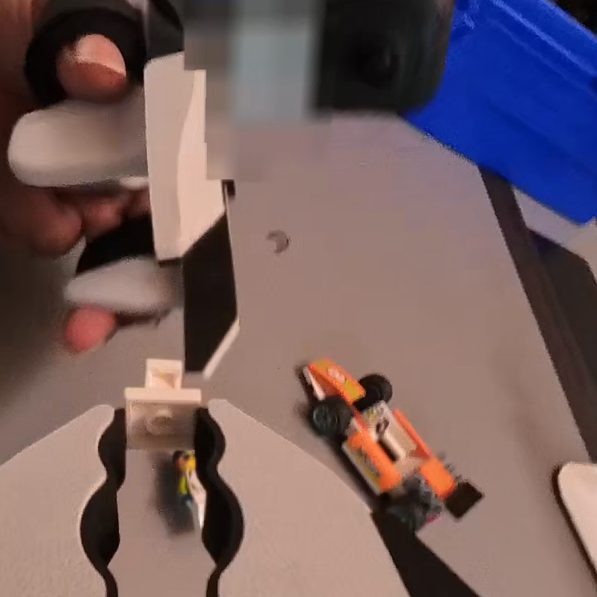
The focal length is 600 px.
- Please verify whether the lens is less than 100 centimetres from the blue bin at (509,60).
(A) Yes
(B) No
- A
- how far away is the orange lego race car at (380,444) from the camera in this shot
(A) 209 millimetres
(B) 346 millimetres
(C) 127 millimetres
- B
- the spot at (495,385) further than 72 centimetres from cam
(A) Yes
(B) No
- B
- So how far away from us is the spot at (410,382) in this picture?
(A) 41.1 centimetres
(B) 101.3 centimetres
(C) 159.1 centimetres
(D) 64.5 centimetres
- A
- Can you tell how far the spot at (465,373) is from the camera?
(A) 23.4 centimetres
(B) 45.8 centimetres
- B
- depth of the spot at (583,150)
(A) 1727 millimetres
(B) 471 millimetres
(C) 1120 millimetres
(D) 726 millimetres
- D
